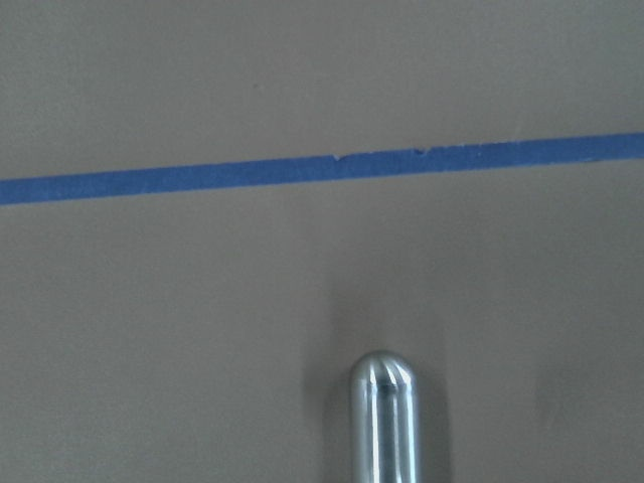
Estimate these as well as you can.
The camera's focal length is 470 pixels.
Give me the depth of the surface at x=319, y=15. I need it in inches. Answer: 7.1 inches
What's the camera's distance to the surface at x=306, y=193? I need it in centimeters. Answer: 18.1 centimeters
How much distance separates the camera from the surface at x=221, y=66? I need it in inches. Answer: 7.2 inches
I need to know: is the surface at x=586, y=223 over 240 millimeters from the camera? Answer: no
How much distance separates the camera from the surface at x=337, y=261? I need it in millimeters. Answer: 181 millimeters
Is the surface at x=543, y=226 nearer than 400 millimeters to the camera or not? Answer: yes
